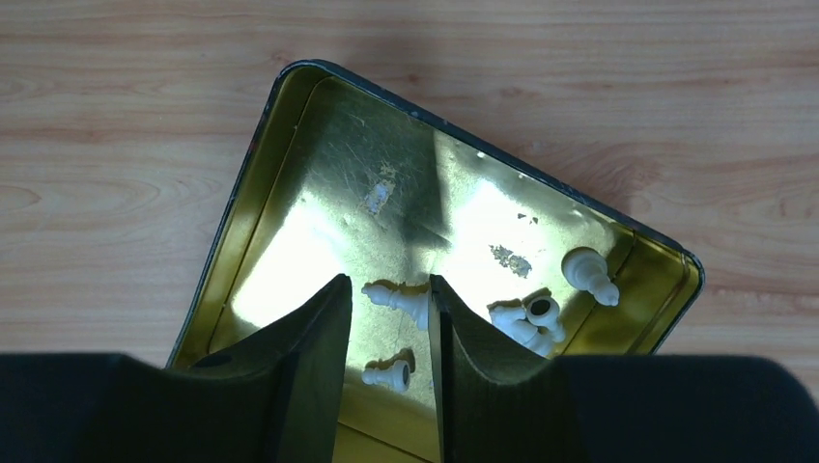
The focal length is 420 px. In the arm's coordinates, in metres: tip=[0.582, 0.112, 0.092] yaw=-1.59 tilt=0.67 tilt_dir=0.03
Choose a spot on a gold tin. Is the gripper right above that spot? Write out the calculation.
Gold tin: pixel (377, 197)
Where the gripper would land: (398, 246)
Gap right in the picture: about -0.010 m
Gap up in the picture: about 0.024 m
Picture right, in the arm's axes = (cos(yaw), sin(yaw)) = (cos(-1.59), sin(-1.59)) = (-0.019, -1.000)
Picture up, in the arm's axes = (-sin(yaw), cos(yaw)) = (1.000, -0.019)
Move = gap right * picture right + gap up * picture up = -0.010 * (-0.019, -1.000) + 0.024 * (1.000, -0.019) = (0.024, 0.010) m
Target = tip + move = (0.582, 0.112) + (0.024, 0.010) = (0.606, 0.122) m
Distance to move = sqrt(0.024^2 + 0.010^2) = 0.026 m
Lined up (within 0.02 m)? 0.026 >= 0.02, so no
